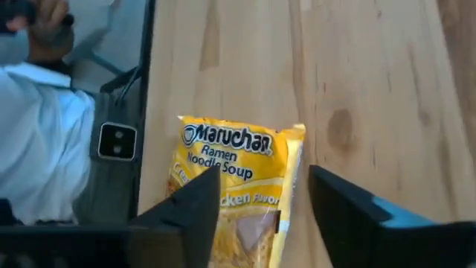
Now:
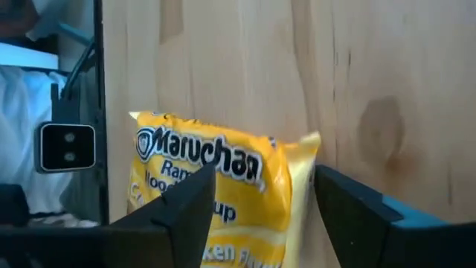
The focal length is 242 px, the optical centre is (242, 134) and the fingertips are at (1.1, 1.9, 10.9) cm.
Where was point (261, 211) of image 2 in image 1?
[269, 168]
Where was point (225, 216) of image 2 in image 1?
[245, 176]
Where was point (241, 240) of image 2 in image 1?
[255, 188]
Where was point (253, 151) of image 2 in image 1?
[267, 134]
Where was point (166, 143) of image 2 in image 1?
[205, 134]
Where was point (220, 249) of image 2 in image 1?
[240, 198]
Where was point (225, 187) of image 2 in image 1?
[247, 158]
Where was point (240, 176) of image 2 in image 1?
[257, 150]
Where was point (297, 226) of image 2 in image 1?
[290, 178]
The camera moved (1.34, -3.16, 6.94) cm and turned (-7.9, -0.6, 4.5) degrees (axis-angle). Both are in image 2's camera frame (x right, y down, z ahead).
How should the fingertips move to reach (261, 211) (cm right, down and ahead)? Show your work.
Same point in image 1: (269, 168)
Lens distortion: small
Corrected for the turn = (269, 168) rotated by (7.9, 0.6, -4.5) degrees = (273, 132)
Disparity in y = 132 − 211 = -79 px
Pixels from centre = 132 − 134 = -2 px
Depth = (focal length × move down − pixels from centre × move ahead) ÷ disparity = (242 × (-3.16) − (-2) × 6.94) ÷ (-79) = (-764.72 − (-13.88)) ÷ (-79) = -750.84 ÷ (-79) = 9.5 cm
Right of the camera = (x − centre x) × depth ÷ focal length = (261 − 242) × 9.5 ÷ 242 = 0.7 cm
Down from the camera = (y − centre y) × depth ÷ focal length = (211 − 134) × 9.5 ÷ 242 = 3.0 cm
Offset = (right, down, depth) − fingertips = (0.7, 3.0, 9.5) − (1.1, 1.9, 10.9) = (-0.4, 1.1, -1.4) cm
If I closed now, would that point be between the fingertips? yes
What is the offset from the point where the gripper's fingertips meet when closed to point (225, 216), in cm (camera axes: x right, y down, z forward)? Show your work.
Same point in image 1: (245, 176)
Lens distortion: small
Corrected for the turn = (245, 176) rotated by (7.9, 0.6, -4.5) degrees = (249, 142)
Disparity in y = 142 − 216 = -74 px
Pixels from centre = 142 − 134 = 8 px
Depth = (focal length × move down − pixels from centre × move ahead) ÷ disparity = (242 × (-3.16) − 8 × 6.94) ÷ (-74) = (-764.72 − 55.52) ÷ (-74) = -820.24 ÷ (-74) = 11.1 cm
Right of the camera = (x − centre x) × depth ÷ focal length = (225 − 242) × 11.1 ÷ 242 = -0.8 cm
Down from the camera = (y − centre y) × depth ÷ focal length = (216 − 134) × 11.1 ÷ 242 = 3.8 cm
Offset = (right, down, depth) − fingertips = (-0.8, 3.8, 11.1) − (1.1, 1.9, 10.9) = (-1.9, 1.9, 0.2) cm
If I closed now, would that point be between the fingertips? no
